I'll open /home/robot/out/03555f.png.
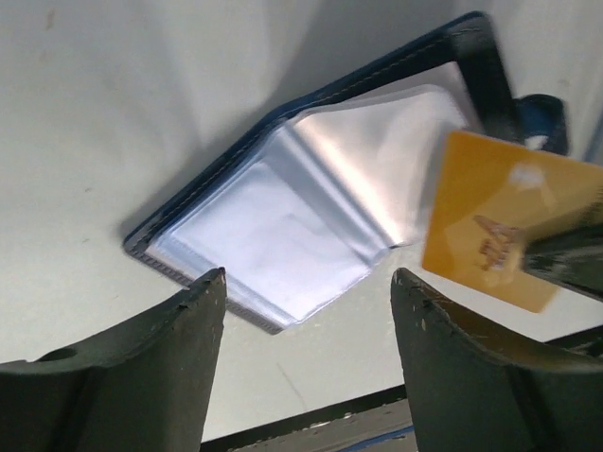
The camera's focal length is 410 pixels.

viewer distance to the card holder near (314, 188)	17.4 centimetres
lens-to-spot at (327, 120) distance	15.2 centimetres
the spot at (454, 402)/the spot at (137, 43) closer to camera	the spot at (454, 402)
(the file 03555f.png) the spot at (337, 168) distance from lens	16.8 centimetres
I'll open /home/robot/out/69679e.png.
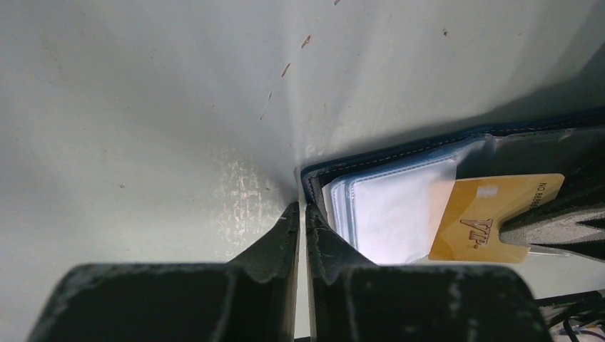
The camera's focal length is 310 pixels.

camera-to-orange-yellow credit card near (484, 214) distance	15.9 centimetres
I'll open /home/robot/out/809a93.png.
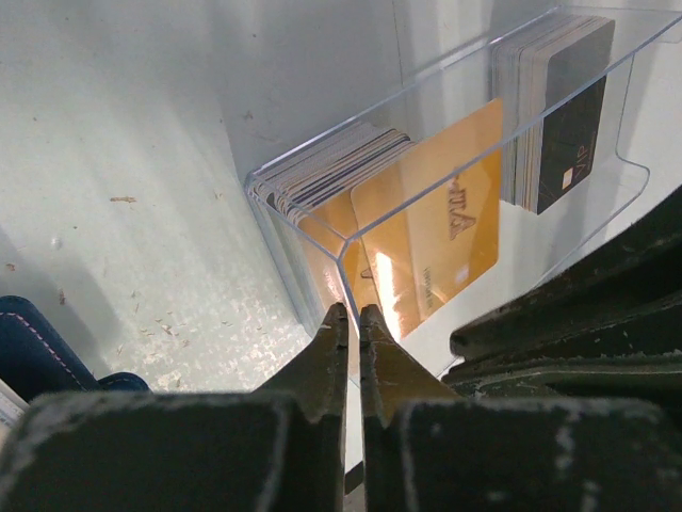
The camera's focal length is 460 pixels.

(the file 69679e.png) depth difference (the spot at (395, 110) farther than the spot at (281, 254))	3.6 centimetres
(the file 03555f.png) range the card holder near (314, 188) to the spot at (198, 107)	5.8 centimetres
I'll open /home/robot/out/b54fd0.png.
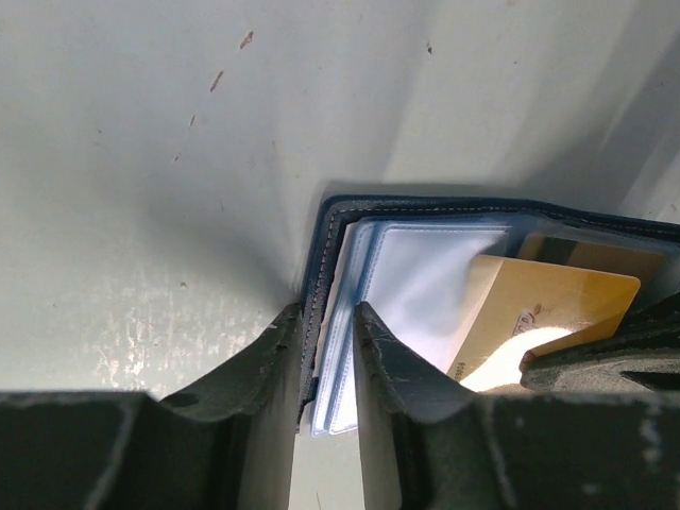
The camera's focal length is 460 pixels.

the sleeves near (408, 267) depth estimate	15.0 centimetres
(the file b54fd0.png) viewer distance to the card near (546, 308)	17.2 centimetres
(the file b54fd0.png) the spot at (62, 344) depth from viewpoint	12.3 centimetres
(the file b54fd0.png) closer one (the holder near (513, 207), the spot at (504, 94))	the spot at (504, 94)
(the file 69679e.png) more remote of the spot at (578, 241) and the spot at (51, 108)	the spot at (578, 241)
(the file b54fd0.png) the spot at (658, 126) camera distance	17.1 centimetres
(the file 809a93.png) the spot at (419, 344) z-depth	29.5 centimetres
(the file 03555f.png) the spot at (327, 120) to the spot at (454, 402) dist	10.7 centimetres
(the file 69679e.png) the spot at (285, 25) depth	9.0 centimetres
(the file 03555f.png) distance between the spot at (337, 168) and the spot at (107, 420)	12.6 centimetres
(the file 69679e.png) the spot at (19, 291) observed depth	15.8 centimetres
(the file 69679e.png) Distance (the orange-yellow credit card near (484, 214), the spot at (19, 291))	24.4 centimetres
